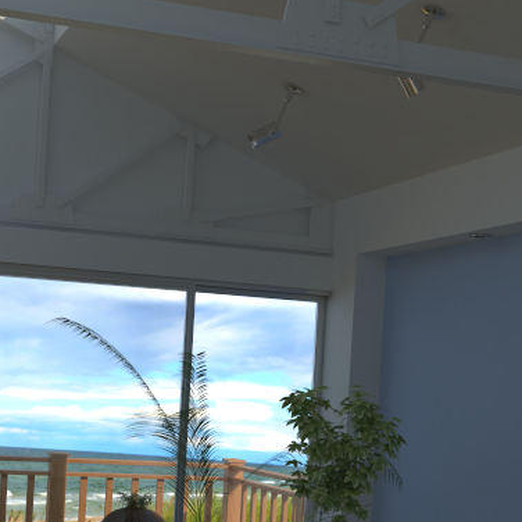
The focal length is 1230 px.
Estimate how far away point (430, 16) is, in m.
4.756
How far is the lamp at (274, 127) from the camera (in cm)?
613.7
